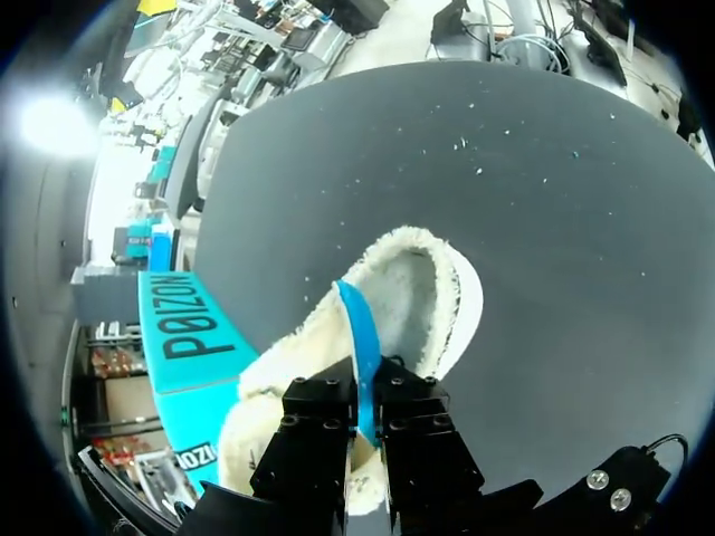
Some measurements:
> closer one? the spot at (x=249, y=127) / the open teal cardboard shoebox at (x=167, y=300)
the open teal cardboard shoebox at (x=167, y=300)
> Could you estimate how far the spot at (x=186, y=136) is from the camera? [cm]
About 112.8 centimetres.
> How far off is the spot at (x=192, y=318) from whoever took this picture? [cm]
I'd estimate 29.3 centimetres.
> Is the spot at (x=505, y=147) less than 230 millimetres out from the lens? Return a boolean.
True
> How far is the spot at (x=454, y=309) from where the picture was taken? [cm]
Roughly 10.4 centimetres.
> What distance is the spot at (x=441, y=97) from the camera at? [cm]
It's roughly 15.0 centimetres from the lens.
